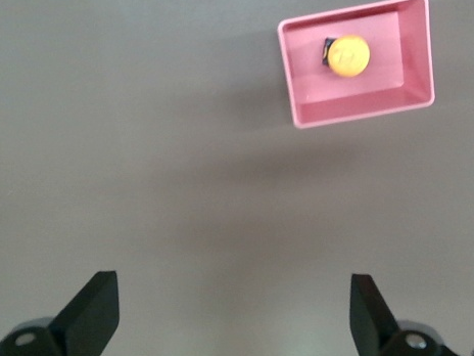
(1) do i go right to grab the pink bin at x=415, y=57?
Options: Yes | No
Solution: Yes
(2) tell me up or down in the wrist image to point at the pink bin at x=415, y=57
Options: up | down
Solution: up
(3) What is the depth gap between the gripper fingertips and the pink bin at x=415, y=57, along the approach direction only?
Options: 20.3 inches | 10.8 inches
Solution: 10.8 inches
